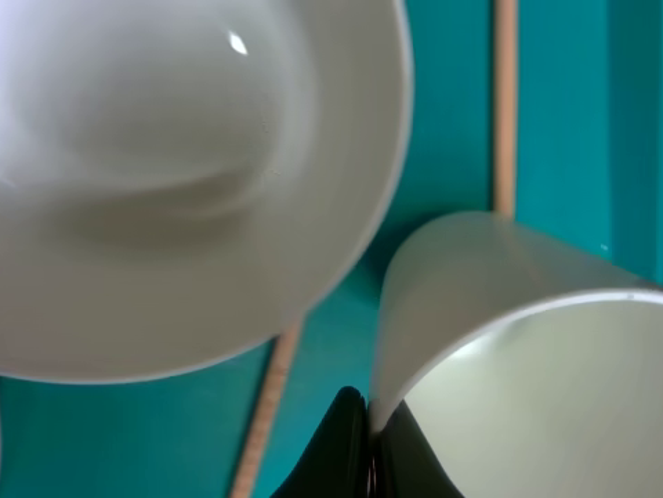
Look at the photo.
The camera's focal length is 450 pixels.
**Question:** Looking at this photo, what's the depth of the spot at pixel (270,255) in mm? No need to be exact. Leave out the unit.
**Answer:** 122

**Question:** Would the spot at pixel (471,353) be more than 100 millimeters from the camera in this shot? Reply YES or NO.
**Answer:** YES

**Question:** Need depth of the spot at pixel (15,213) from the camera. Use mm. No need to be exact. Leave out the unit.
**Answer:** 121

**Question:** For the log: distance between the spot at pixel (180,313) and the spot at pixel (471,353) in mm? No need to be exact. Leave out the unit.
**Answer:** 100

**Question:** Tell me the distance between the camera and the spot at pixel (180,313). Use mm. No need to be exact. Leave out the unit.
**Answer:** 115

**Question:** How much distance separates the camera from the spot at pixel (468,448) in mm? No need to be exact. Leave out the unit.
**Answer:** 131

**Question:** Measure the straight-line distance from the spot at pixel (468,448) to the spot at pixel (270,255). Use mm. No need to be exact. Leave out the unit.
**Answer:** 82

